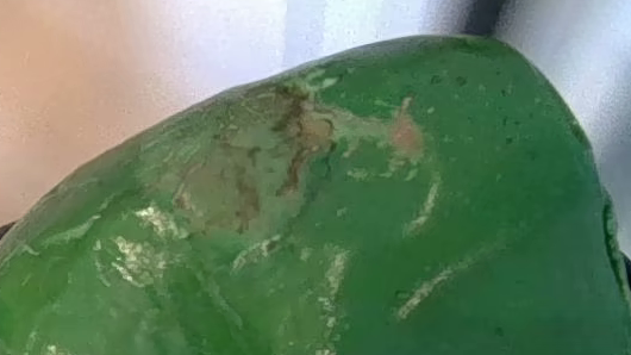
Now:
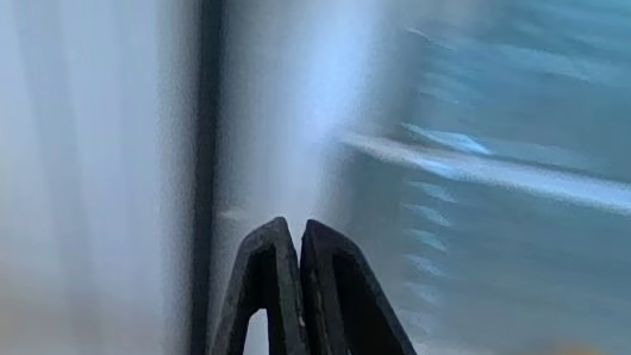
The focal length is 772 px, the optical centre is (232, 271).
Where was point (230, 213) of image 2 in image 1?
hidden
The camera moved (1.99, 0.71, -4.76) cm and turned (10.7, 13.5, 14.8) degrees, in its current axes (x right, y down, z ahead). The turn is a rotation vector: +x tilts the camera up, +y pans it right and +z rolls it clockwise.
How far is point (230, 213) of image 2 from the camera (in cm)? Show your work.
Same point in image 1: hidden, so can't triangulate
Depth ≈ 49.8 cm
